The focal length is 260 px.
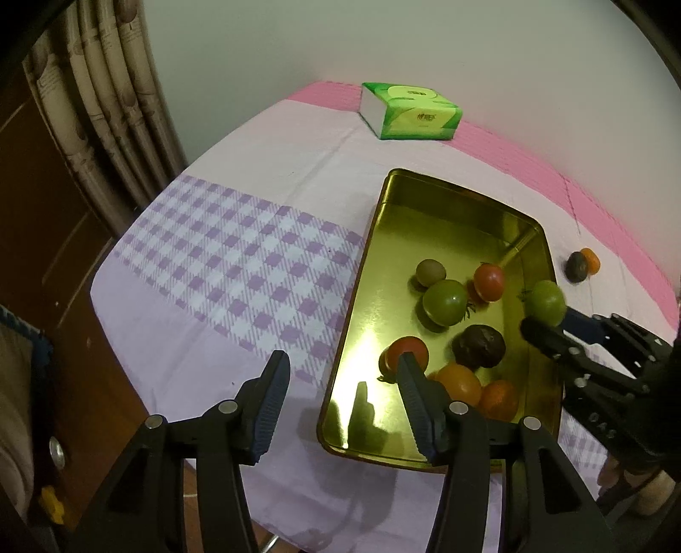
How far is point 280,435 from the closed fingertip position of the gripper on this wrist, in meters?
0.084

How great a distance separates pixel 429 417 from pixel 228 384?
5.93 inches

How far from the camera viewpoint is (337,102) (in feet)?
1.257

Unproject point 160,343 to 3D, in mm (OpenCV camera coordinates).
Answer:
(-153, 47, 179)

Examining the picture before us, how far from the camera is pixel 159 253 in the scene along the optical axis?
8.63 inches

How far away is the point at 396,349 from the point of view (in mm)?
169

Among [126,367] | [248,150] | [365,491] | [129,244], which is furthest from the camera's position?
[248,150]

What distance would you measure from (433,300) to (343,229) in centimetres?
10.6

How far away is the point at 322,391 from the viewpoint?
0.574 ft

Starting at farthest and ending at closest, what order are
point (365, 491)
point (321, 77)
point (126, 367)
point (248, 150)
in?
point (321, 77) → point (248, 150) → point (126, 367) → point (365, 491)

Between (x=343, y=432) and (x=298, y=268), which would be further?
(x=298, y=268)

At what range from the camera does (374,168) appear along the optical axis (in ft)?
0.952

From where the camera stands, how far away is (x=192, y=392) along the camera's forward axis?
0.165 m

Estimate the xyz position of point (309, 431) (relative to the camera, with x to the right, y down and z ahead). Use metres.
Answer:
(-0.022, 0.099, 0.160)

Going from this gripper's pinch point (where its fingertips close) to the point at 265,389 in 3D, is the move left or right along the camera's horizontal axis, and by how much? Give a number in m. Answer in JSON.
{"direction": "left", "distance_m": 0.027}

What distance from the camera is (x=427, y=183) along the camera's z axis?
0.738 feet

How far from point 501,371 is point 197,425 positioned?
8.72 inches

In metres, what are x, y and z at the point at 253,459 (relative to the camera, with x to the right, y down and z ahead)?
(-0.027, 0.052, 0.063)

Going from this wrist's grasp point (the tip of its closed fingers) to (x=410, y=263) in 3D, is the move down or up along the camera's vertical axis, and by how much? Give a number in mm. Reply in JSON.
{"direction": "up", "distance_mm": 57}

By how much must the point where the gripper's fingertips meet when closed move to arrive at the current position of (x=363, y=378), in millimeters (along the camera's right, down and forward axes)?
(16, 31, 50)

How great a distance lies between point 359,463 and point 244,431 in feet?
0.395

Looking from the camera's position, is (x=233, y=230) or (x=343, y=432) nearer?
(x=343, y=432)

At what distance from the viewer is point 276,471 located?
14.4 centimetres

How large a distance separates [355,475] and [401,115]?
0.397m

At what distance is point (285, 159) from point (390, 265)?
0.188m

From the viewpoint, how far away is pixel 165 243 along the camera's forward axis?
225 mm

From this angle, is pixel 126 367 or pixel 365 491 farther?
pixel 126 367
